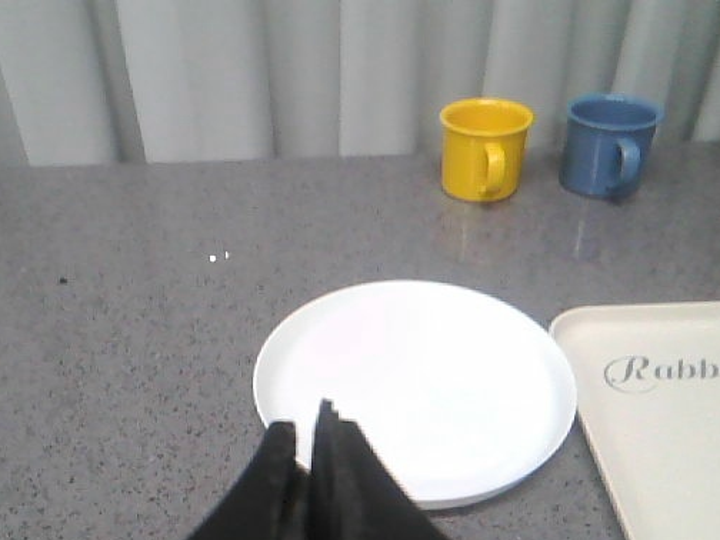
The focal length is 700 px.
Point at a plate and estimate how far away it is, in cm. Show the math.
Location: (456, 386)
Edges: (269, 337), (563, 438)
Apparent size = √((563 − 269)² + (438 − 337)²) = 311 px
True size ≈ 18.3 cm
Distance from the camera = focal length × true size / apparent size = 700 × 18.3 / 311 = 41.2 cm
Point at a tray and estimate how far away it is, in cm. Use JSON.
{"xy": [673, 377], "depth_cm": 42.0}
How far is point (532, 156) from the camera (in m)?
0.677
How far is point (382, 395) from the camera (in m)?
0.427
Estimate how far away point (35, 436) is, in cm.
41.5
